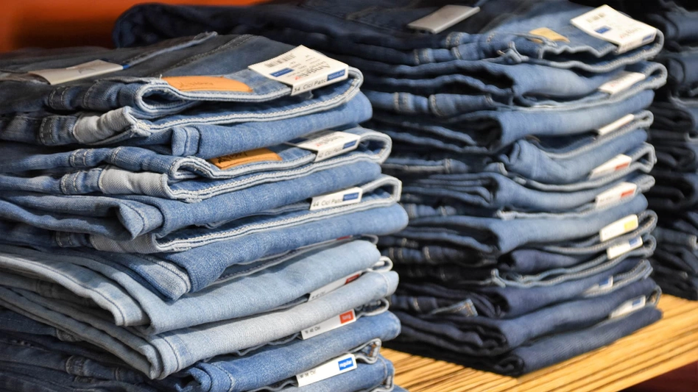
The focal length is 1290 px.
Tell me the distance from the viewpoint to the yellow label tag at <207, 84>. Use cm. Roughly is fine. Spell it out. ninety-four centimetres
From where this photo was taken, how far away is the white label tag at <302, 70> (cm)? Roughly is fine. Spell it out. one hundred one centimetres
Say the depth of pixel <602, 95>. Use cm. Roughly is fine. Spell it out. one hundred nineteen centimetres
Estimate depth: pixel <626, 273>. Use cm. Roughly is fine. Spell it out. one hundred twenty-five centimetres
Estimate the distance from the camera to pixel <418, 67>. Use cm. Roughly is fine. Spell it out. one hundred twelve centimetres
